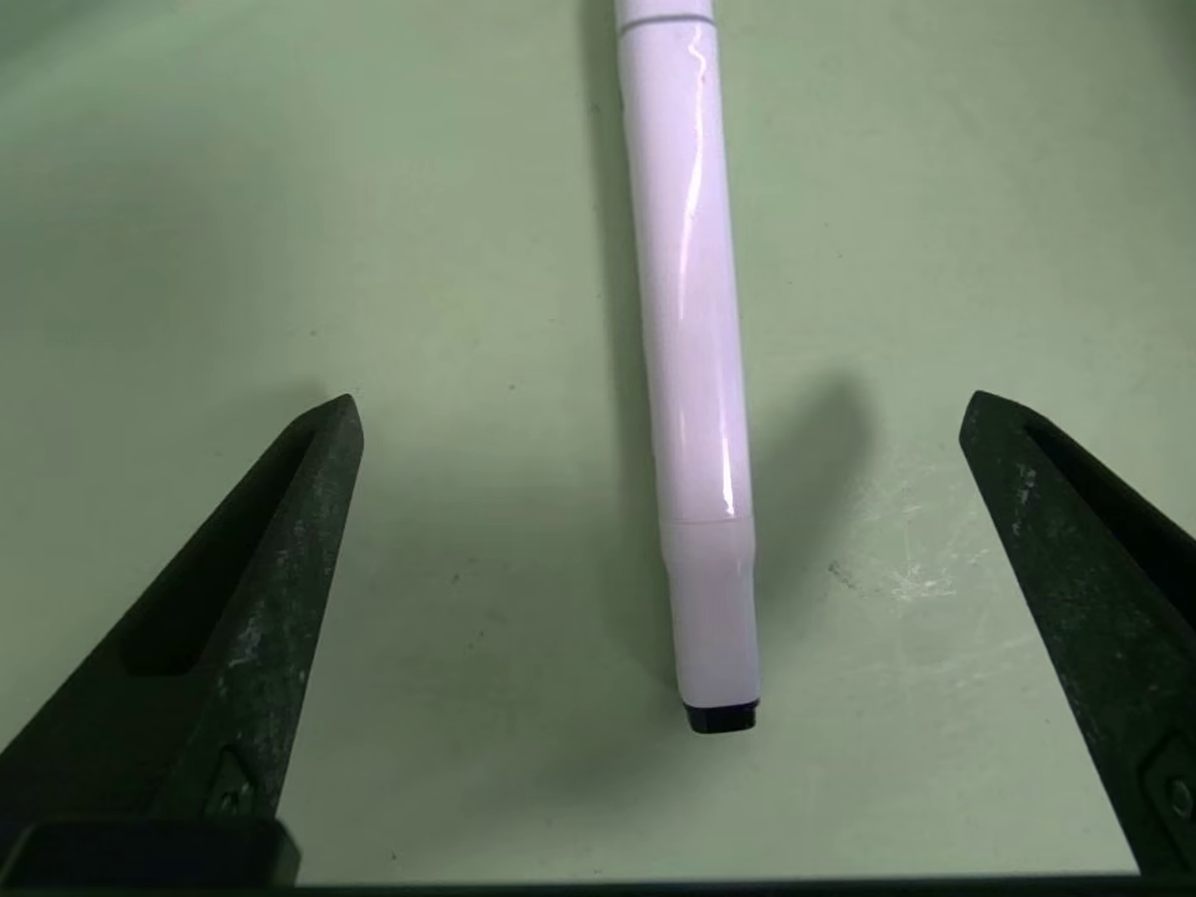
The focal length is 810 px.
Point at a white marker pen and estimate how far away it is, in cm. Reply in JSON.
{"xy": [689, 348], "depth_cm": 13.1}
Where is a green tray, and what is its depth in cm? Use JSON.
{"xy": [55, 310], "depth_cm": 13.5}
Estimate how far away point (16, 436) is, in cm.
13.6
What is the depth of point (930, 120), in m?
0.14
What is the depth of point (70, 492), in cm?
13.7
